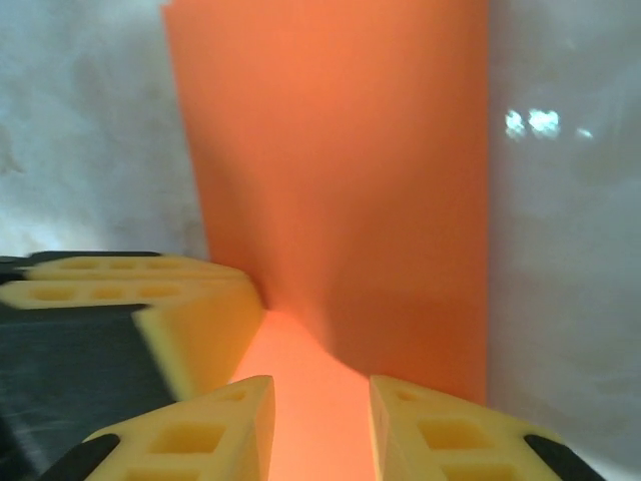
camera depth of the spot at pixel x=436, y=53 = 2.9 in.
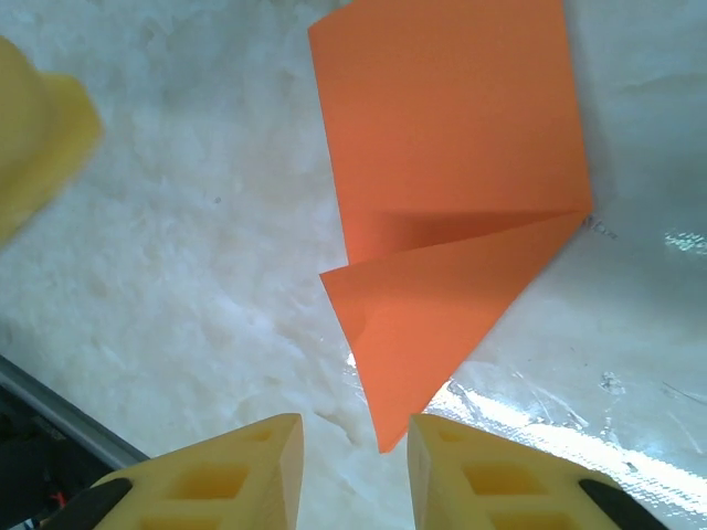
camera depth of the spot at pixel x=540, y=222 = 6.0 in.
